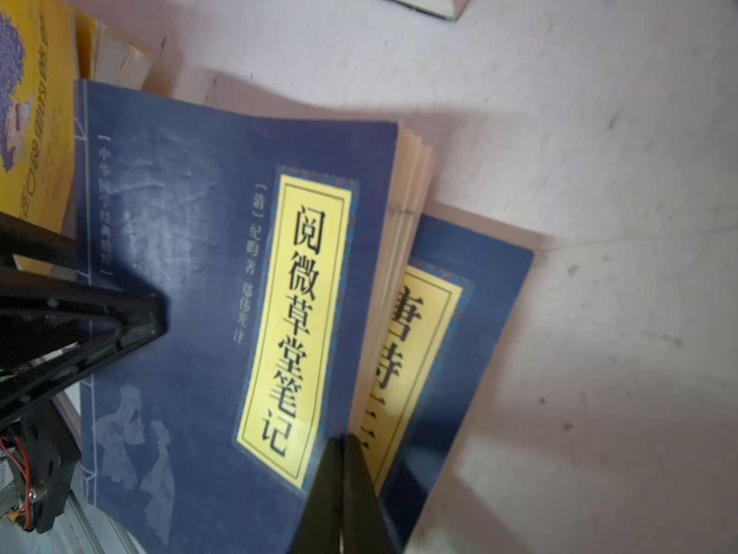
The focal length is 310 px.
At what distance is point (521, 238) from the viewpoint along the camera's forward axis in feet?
0.299

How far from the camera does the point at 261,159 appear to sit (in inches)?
3.76

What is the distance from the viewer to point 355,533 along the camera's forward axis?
0.198 ft

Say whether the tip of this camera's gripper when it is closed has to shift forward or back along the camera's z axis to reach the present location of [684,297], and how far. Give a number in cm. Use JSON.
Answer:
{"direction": "back", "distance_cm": 1.7}

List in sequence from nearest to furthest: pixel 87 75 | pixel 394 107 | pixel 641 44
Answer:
pixel 641 44 → pixel 394 107 → pixel 87 75

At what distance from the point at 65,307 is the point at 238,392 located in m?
0.071

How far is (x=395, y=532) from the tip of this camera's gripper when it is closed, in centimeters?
3.1

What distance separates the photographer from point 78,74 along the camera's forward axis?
0.420 ft

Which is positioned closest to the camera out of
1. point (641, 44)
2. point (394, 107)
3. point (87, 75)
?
point (641, 44)

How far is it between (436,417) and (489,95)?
0.298 feet

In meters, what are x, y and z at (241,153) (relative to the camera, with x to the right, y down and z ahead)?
(-0.042, -0.037, 0.098)

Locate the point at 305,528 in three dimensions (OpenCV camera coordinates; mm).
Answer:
(-13, 47, 61)

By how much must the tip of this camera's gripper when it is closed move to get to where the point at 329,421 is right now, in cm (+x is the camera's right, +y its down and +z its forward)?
(-0.6, -0.8, 0.2)

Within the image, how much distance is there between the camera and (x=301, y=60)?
0.123m

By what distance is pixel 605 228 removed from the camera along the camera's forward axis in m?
0.084

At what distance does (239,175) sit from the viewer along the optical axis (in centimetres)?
9.9

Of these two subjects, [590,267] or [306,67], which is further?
[306,67]

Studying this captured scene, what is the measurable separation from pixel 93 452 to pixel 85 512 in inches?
3.51

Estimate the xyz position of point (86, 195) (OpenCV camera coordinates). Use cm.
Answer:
(-11.6, -3.1, 11.7)

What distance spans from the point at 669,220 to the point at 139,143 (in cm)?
16.2

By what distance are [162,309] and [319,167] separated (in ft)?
0.286

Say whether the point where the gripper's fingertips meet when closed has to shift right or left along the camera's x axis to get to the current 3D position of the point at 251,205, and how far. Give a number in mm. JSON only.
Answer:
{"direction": "left", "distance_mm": 32}

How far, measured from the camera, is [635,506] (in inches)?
3.22

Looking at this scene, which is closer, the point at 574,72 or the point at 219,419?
the point at 574,72

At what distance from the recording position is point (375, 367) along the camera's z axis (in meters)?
0.097

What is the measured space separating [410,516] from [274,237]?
3.67 inches

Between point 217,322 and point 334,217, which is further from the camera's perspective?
point 217,322
